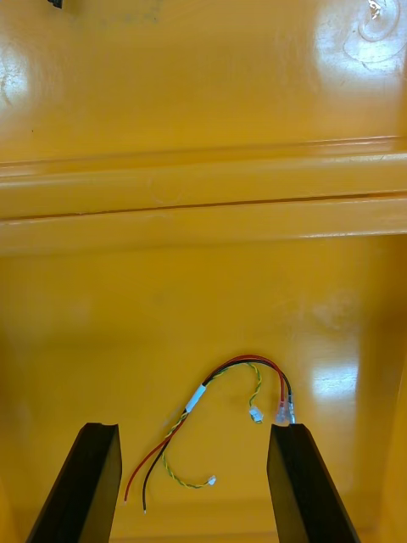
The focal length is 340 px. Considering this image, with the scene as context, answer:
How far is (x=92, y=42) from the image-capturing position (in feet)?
0.531

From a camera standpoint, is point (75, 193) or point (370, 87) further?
point (370, 87)

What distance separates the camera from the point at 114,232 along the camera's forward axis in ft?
0.423

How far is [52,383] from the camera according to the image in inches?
9.03

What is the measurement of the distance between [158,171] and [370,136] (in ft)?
0.415

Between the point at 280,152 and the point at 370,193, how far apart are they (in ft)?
0.195

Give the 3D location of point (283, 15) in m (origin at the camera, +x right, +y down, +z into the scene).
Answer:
(0.042, -0.123, 0.159)

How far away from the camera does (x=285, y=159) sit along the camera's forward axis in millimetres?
124

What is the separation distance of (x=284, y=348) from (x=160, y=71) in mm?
178

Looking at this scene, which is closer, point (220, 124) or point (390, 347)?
point (220, 124)

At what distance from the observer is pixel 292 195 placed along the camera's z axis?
126mm

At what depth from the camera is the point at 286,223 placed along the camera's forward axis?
0.128 m

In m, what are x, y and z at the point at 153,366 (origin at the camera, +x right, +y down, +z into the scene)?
(-0.029, 0.064, 0.225)

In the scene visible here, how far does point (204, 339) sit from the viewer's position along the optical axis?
0.219 meters

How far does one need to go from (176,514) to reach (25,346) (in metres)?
0.188

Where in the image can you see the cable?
(196,398)

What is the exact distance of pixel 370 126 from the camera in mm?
177

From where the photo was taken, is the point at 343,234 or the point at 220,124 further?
the point at 220,124
